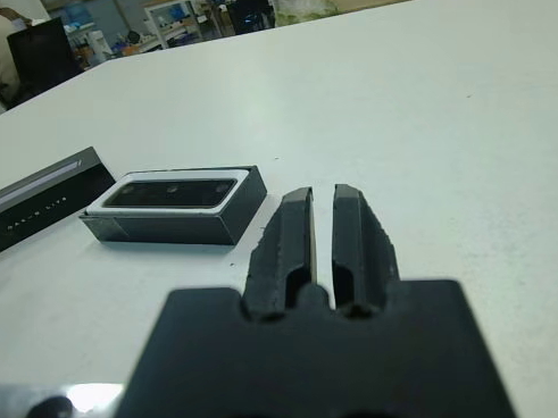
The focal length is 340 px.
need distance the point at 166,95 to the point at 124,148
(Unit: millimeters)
The estimated distance from the point at 124,148 to the point at 166,95 is 151 millimeters.
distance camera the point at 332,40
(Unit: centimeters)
In camera coordinates, the point at 332,40 has a depth of 48.6 centimeters.
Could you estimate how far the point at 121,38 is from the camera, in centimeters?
The range from the camera to the point at 121,38 is 444.7 centimeters.
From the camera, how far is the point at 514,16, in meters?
From the viewpoint of this photo, the point at 514,16 is 0.354 meters away.
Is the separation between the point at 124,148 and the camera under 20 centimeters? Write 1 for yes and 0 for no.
0
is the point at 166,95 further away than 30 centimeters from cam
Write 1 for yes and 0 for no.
1
